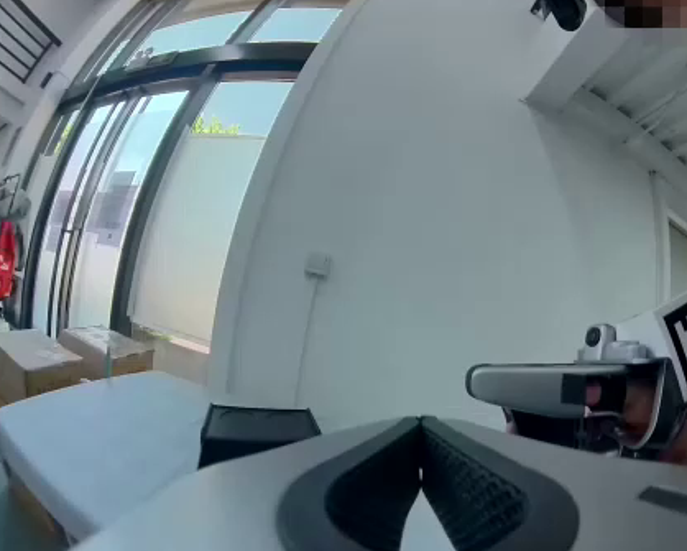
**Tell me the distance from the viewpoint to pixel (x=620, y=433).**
Along the camera's viewing axis, pixel (x=620, y=433) is 85 mm out.

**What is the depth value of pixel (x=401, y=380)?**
The range from the camera to pixel (x=401, y=380) is 885 mm.

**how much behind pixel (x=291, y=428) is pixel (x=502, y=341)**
The distance from the camera to pixel (x=502, y=341) exceeds that to pixel (x=291, y=428) by 328 mm.

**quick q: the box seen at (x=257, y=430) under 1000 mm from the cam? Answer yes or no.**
Yes

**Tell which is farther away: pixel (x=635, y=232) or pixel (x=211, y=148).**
As for pixel (x=635, y=232) and pixel (x=211, y=148), the farther away is pixel (x=211, y=148).

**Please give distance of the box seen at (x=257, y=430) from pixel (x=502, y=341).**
Measured in 3D, the distance from the box seen at (x=257, y=430) to pixel (x=502, y=341) is 914 mm.

